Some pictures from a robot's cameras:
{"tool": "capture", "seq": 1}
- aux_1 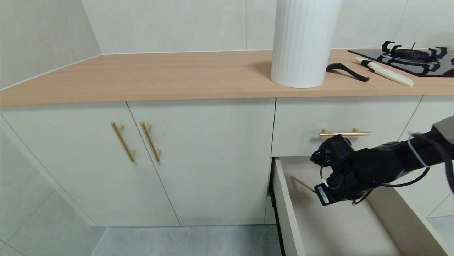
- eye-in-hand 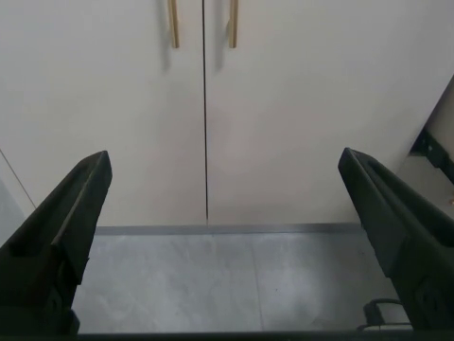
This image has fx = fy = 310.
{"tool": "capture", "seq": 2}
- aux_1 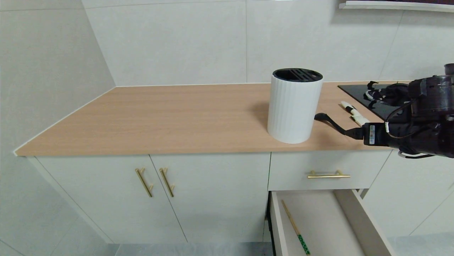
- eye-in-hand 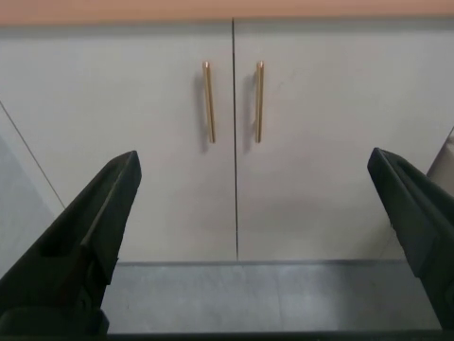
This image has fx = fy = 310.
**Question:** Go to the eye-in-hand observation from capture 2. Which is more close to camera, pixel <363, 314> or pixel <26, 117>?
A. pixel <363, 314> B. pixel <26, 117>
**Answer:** B. pixel <26, 117>

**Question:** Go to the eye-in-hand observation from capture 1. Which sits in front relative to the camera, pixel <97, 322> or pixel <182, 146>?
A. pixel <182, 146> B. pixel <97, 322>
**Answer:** A. pixel <182, 146>

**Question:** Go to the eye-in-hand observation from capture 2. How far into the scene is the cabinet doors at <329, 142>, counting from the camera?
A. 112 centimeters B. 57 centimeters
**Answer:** B. 57 centimeters

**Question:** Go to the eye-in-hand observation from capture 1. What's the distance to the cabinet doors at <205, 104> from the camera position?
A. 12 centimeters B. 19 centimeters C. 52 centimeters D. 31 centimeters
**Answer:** C. 52 centimeters

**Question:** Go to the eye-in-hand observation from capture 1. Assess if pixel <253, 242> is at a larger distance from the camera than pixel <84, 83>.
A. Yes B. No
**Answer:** A. Yes

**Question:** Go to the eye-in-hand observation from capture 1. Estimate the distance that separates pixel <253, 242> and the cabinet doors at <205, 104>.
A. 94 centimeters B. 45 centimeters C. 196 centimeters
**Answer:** B. 45 centimeters

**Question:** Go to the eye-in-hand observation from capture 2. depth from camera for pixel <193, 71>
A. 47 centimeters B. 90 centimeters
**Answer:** A. 47 centimeters

